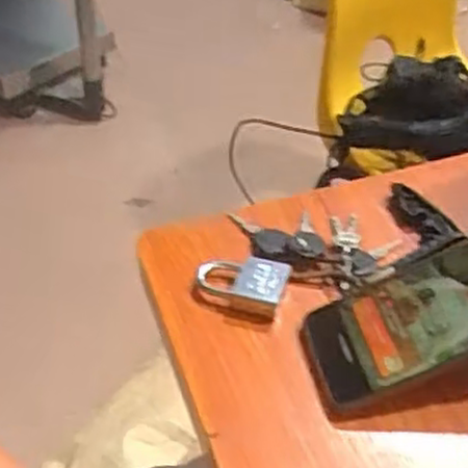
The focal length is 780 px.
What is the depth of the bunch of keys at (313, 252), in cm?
56.0
